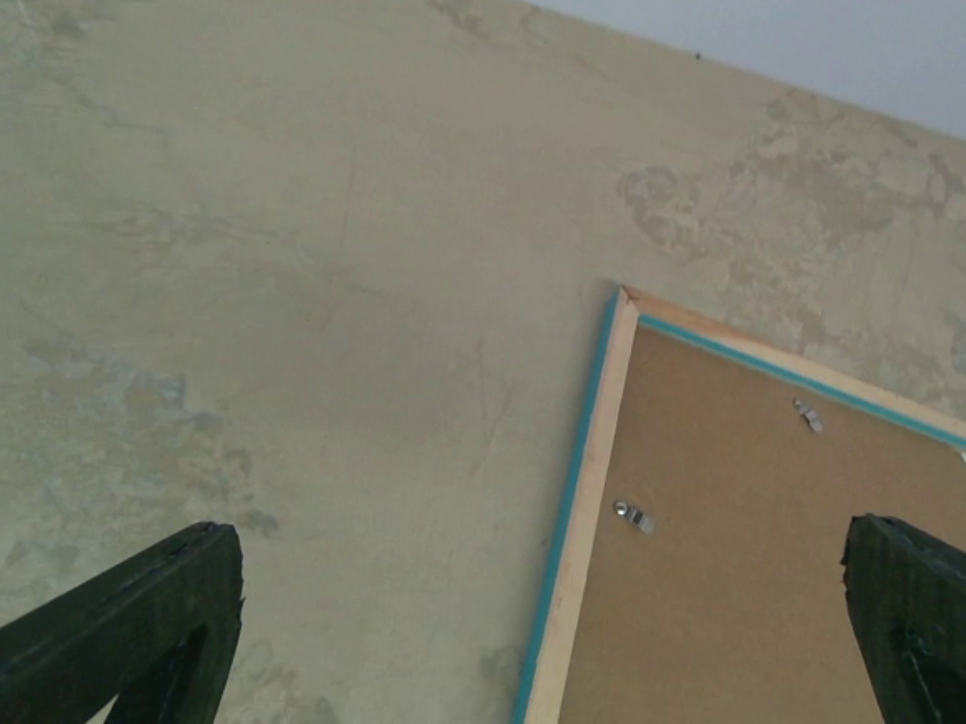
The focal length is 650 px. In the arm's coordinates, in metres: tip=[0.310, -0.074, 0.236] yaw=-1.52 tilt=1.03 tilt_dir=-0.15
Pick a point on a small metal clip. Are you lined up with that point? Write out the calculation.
Small metal clip: at (623, 508)
Spot straight below the gripper: (387, 666)
Offset right in the picture ≈ 0.111 m
Offset up in the picture ≈ 0.073 m
Picture right, in the arm's axes = (cos(yaw), sin(yaw)) = (cos(-1.52), sin(-1.52)) = (0.051, -0.999)
Picture up, in the arm's axes = (-sin(yaw), cos(yaw)) = (0.999, 0.051)
Move = offset right * picture right + offset up * picture up = 0.111 * (0.051, -0.999) + 0.073 * (0.999, 0.051) = (0.079, -0.107) m
Target = tip + move = (0.310, -0.074) + (0.079, -0.107) = (0.389, -0.181) m
Length of the move = sqrt(0.079^2 + (-0.107)^2) = 0.133 m
Lined up (within 0.02 m)? 0.133 >= 0.02, so no
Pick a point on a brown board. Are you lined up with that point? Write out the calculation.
Brown board: at (712, 619)
Spot straight below the gripper: (387, 666)
Offset right in the picture ≈ 0.154 m
Offset up in the picture ≈ 0.021 m
Picture right, in the arm's axes = (cos(yaw), sin(yaw)) = (cos(-1.52), sin(-1.52)) = (0.051, -0.999)
Picture up, in the arm's axes = (-sin(yaw), cos(yaw)) = (0.999, 0.051)
Move = offset right * picture right + offset up * picture up = 0.154 * (0.051, -0.999) + 0.021 * (0.999, 0.051) = (0.029, -0.153) m
Target = tip + move = (0.310, -0.074) + (0.029, -0.153) = (0.339, -0.227) m
Length of the move = sqrt(0.029^2 + (-0.153)^2) = 0.156 m
Lined up (within 0.02 m)? 0.156 >= 0.02, so no
